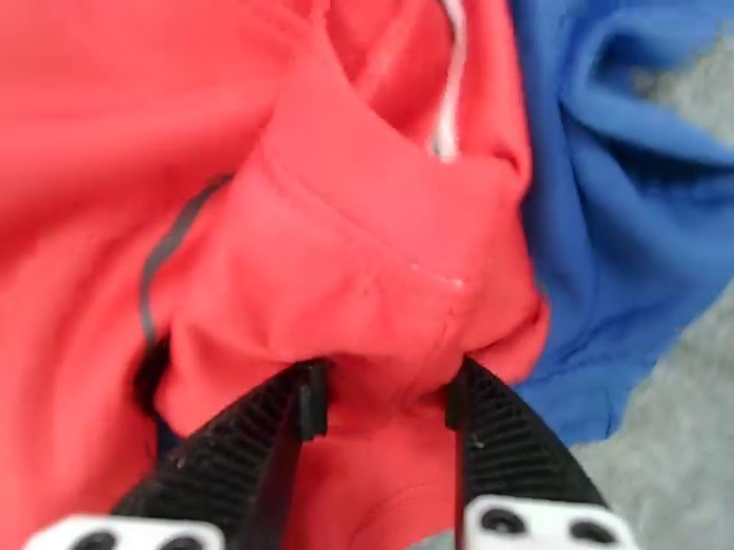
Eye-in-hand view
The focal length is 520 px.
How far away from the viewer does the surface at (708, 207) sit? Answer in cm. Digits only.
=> 11.9
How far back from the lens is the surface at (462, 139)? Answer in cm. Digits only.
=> 11.4
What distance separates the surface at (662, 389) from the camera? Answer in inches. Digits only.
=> 5.9
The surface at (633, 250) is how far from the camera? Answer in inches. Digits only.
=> 4.9
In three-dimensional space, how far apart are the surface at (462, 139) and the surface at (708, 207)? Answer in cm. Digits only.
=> 5.9
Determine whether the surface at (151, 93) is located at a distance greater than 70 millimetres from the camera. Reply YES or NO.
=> YES
